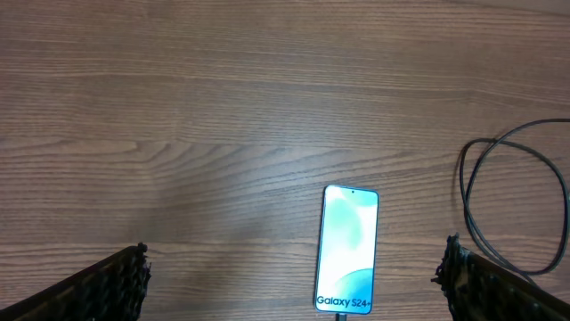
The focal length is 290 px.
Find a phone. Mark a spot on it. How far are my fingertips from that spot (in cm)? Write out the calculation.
Where the fingertips would meet: at (282, 263), depth ≈ 9.5 cm
Phone: at (347, 250), depth ≈ 37.4 cm
Ahead = object depth - fingertip depth = 37.4 - 9.5 = 27.9 cm
Right of the fingertips ≈ 8.1 cm
Down from the fingertips ≈ 8.1 cm
Straight-line distance = sqrt(ahead^2 + right^2 + down^2) = sqrt(27.9^2 + 8.1^2 + 8.1^2) = 30.2 cm
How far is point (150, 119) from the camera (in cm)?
36.8
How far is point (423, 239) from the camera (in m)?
0.40
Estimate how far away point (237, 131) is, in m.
0.38
